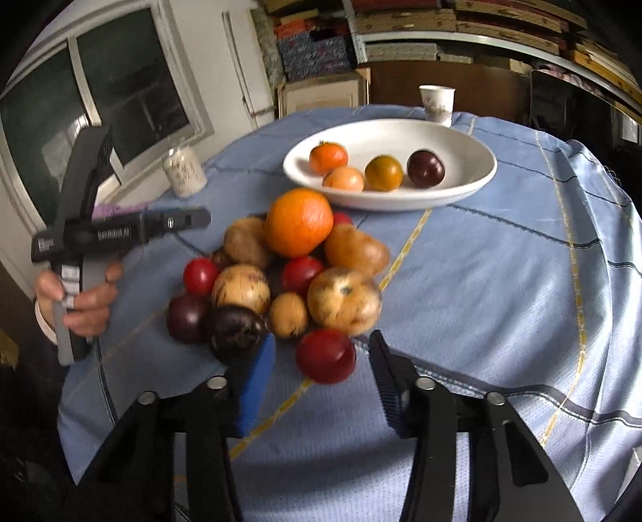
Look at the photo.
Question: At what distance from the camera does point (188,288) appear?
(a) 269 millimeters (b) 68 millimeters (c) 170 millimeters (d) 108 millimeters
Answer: (c) 170 millimeters

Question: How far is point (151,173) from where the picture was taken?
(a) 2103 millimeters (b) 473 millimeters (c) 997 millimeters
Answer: (c) 997 millimeters

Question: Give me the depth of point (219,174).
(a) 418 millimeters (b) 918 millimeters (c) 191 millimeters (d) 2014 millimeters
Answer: (a) 418 millimeters

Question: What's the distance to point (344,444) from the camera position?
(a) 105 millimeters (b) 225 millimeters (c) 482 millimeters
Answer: (a) 105 millimeters

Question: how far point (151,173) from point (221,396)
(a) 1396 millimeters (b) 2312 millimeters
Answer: (a) 1396 millimeters

